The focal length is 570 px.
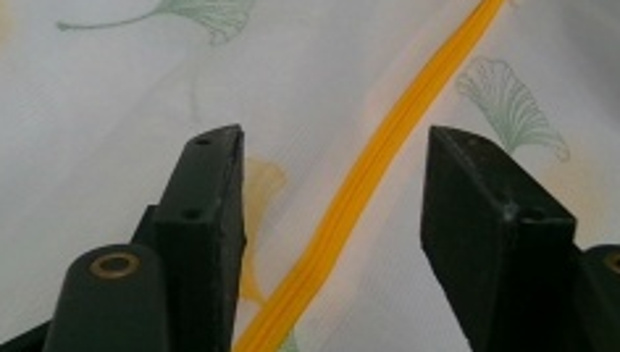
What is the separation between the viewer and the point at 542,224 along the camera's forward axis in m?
0.074

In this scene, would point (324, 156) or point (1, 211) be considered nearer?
point (1, 211)

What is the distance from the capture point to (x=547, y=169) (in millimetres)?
221

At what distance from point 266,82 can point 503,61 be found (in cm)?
10.6

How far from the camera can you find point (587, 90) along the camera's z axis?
0.812 ft

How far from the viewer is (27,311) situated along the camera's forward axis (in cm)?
13.1

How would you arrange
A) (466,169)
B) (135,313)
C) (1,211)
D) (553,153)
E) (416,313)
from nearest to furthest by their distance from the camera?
(135,313) → (466,169) → (1,211) → (416,313) → (553,153)

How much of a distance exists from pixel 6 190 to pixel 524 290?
123mm

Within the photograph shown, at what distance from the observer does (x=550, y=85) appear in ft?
0.790

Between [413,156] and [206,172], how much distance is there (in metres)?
0.117

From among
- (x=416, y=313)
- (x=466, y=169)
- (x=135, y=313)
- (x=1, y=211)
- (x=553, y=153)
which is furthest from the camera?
(x=553, y=153)

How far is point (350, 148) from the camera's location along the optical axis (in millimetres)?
186

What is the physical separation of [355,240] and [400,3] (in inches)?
4.00

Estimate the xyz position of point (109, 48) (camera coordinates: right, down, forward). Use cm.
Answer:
(-6.0, -3.8, 16.6)

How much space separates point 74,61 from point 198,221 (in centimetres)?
10.7

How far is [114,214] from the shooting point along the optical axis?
0.484ft

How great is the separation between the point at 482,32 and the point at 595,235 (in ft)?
0.294

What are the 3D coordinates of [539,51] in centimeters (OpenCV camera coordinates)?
(9.7, -5.3, 24.6)

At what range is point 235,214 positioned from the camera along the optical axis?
97 mm

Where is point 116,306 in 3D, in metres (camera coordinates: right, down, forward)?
(-0.022, 0.015, 0.064)

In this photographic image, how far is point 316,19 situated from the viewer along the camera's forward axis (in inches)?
7.99

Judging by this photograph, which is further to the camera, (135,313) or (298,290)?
(298,290)
